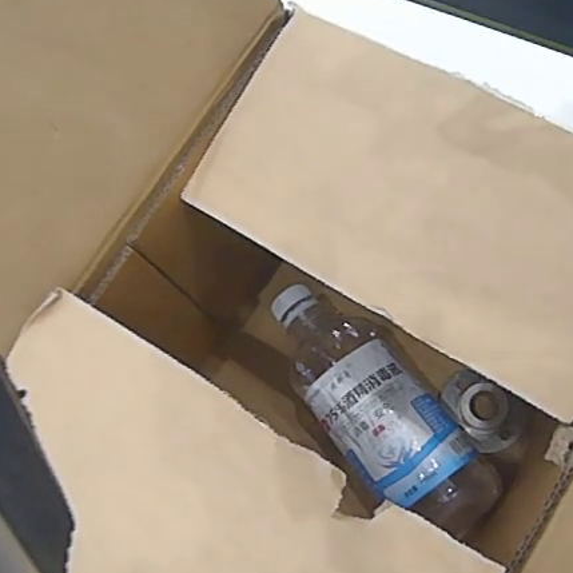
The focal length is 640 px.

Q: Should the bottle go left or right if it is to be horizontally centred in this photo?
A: left
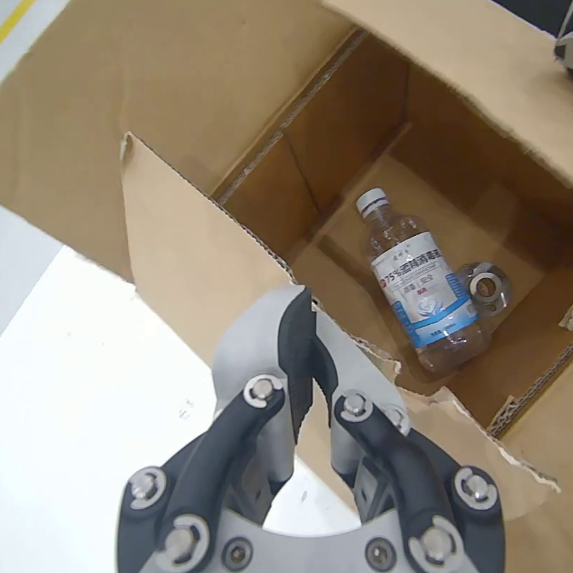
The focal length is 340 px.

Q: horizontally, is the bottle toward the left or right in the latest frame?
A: right
